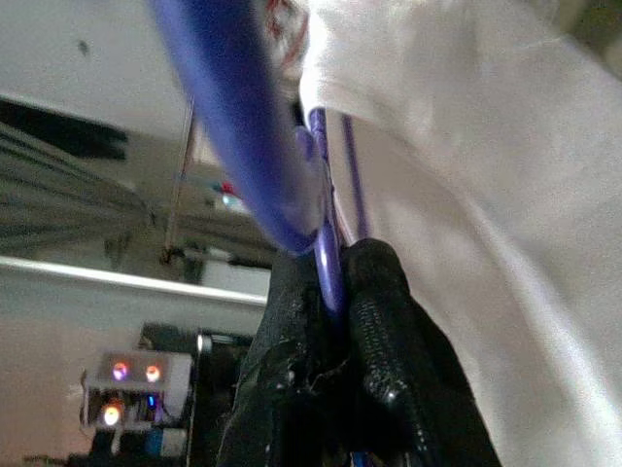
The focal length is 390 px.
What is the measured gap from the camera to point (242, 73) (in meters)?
0.058

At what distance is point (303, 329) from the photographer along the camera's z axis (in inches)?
2.55

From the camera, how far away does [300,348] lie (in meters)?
0.062

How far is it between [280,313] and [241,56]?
0.136ft

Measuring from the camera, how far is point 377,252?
75mm

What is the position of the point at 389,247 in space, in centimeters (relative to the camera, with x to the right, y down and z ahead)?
(1.6, 0.4, 7.9)

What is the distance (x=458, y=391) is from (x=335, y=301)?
23mm

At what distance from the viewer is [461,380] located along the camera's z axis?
61mm

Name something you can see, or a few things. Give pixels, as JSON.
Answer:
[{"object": "purple wire", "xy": [326, 243]}]

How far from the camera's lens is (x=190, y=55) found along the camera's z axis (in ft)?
0.180

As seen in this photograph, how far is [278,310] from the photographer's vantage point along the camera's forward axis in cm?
6.9

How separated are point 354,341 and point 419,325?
0.011 metres

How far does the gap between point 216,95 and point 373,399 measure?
5.0 cm

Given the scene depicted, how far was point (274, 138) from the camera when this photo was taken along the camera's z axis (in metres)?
0.066

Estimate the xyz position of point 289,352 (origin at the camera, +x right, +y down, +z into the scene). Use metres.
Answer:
(-0.003, 0.019, 0.062)
